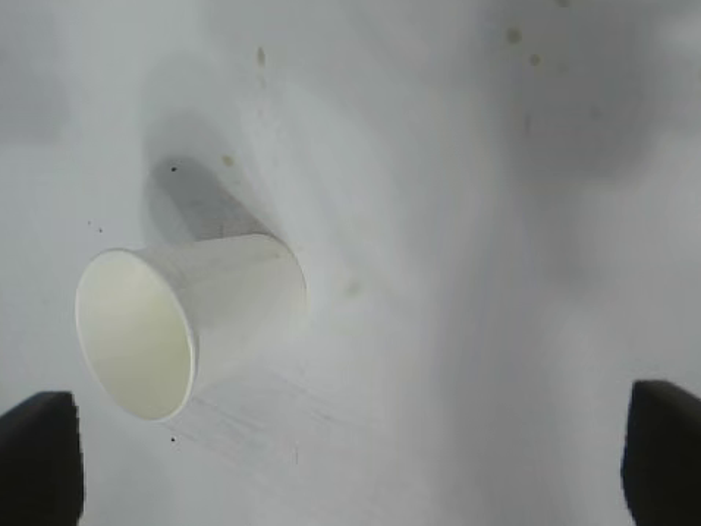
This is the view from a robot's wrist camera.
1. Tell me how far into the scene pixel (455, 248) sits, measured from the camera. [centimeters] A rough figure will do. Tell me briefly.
Somewhere near 29 cm.
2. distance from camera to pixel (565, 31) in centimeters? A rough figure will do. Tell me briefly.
I'd say 25 cm.
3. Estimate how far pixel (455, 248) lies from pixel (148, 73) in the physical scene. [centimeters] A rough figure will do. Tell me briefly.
That's roughly 18 cm.
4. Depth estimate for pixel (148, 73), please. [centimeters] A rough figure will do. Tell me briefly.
Looks like 37 cm.
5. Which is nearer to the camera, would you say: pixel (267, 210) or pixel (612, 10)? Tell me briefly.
Pixel (612, 10).
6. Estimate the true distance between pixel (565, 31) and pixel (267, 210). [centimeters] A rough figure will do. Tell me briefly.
Close to 15 cm.
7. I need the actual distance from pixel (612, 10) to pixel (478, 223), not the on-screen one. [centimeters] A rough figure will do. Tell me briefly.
About 9 cm apart.
